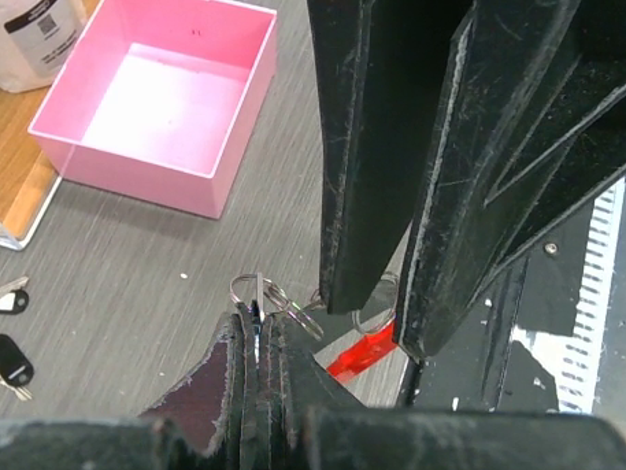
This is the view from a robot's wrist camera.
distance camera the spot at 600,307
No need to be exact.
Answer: 44 cm
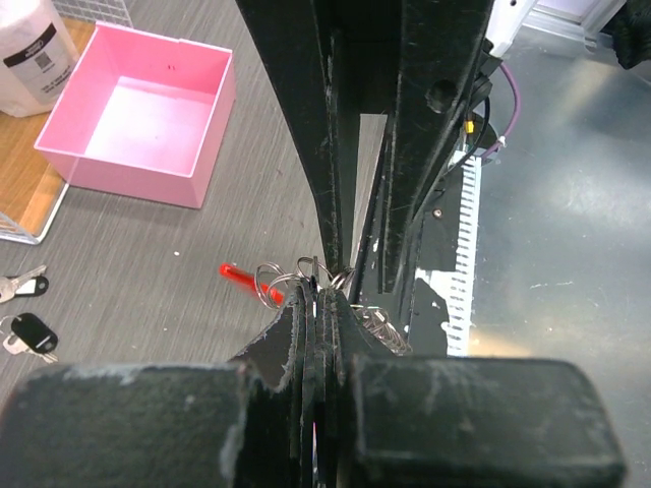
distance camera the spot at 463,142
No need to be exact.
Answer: 54 cm
